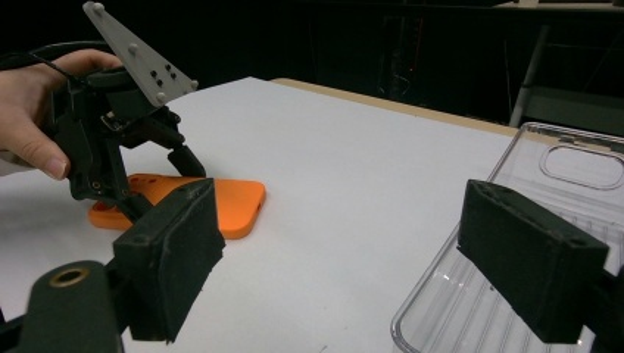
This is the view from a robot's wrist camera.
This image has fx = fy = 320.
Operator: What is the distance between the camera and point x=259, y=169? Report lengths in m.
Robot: 0.368 m
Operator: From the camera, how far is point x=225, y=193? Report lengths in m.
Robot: 0.307 m
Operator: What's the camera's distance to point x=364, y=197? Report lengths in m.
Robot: 0.315 m
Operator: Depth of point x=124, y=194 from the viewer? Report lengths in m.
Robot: 0.241 m
